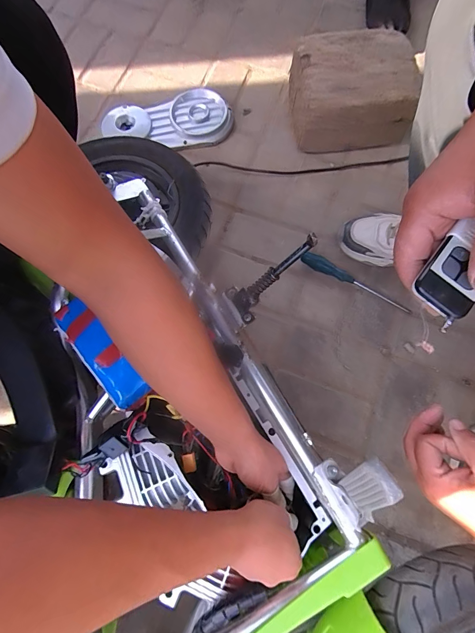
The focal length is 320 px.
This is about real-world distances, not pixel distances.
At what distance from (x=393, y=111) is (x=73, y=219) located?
69.3 centimetres

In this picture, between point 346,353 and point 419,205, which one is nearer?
point 419,205

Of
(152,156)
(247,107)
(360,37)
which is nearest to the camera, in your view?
(152,156)

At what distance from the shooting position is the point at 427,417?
351 millimetres

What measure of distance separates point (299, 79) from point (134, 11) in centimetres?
61.4

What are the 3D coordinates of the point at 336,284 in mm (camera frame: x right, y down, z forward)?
(204, -67, 657)

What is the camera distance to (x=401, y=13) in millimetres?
827

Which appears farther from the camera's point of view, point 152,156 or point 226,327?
point 152,156

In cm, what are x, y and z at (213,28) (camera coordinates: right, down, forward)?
(-6.8, -82.1, 90.6)

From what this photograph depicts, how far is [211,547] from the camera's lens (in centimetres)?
26.6

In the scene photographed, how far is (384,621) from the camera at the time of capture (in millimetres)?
348

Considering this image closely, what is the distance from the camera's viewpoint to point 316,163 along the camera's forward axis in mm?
745

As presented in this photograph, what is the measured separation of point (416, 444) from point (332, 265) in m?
0.396

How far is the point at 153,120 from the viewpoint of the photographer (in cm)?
74.6

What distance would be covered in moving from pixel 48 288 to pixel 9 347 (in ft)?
0.467

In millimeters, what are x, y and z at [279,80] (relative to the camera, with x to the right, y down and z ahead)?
(107, -597, 805)

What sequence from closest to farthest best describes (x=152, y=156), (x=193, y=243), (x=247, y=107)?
(x=193, y=243), (x=152, y=156), (x=247, y=107)

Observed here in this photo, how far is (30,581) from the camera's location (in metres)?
0.184

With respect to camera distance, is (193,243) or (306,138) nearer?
(193,243)

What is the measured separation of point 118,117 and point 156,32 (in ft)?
1.180

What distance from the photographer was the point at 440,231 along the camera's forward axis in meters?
0.222

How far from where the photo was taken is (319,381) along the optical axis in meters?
0.609

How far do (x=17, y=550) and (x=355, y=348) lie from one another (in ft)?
1.863
